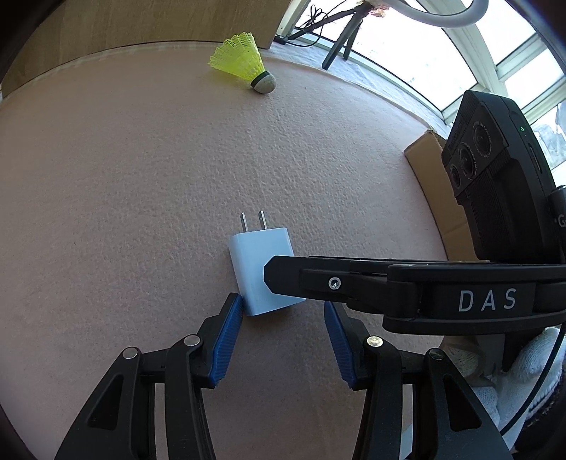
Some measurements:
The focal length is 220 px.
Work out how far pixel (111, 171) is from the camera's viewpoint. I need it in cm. 11.4
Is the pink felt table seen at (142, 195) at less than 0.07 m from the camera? no
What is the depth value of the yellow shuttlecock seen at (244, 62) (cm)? 17.2
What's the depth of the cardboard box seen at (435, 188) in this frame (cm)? 26.8
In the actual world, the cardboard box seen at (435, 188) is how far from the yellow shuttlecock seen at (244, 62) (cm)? 31.1
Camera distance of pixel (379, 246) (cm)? 19.5
